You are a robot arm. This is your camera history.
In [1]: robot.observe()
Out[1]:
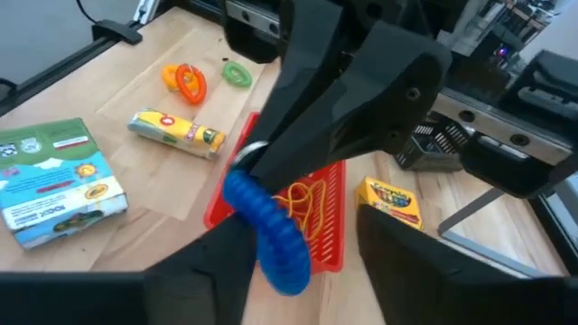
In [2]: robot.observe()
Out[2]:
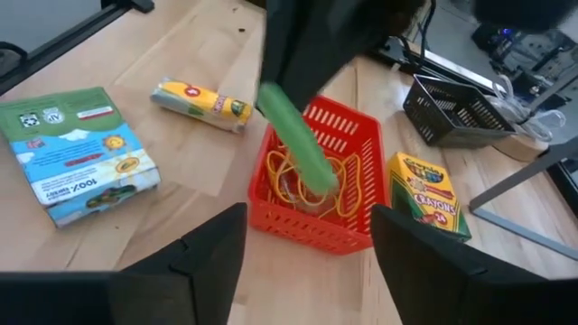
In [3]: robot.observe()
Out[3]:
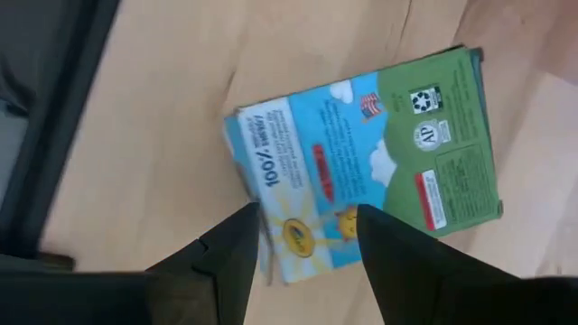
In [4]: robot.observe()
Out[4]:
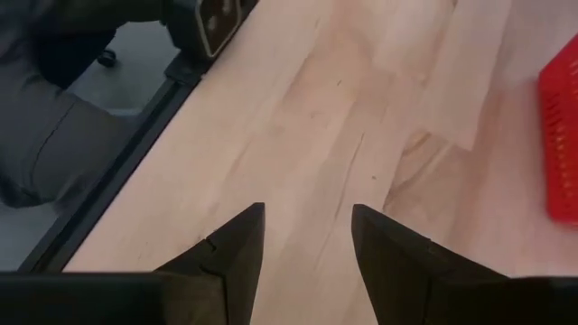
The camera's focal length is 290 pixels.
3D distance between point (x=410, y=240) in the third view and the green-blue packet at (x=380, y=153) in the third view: 48 millimetres.
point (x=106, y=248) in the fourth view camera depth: 165 millimetres.
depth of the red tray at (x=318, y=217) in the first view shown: 301 millimetres.
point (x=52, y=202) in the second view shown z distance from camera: 179 millimetres.
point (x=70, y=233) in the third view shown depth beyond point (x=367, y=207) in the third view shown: 33 millimetres.
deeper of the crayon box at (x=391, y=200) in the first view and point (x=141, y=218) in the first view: The crayon box at (x=391, y=200) in the first view.
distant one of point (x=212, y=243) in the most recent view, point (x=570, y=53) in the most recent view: Point (x=570, y=53) in the most recent view.
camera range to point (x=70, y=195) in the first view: 222 millimetres.
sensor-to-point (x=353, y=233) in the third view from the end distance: 211 millimetres.
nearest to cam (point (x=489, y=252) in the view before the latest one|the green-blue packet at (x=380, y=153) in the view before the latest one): The green-blue packet at (x=380, y=153) in the view before the latest one.
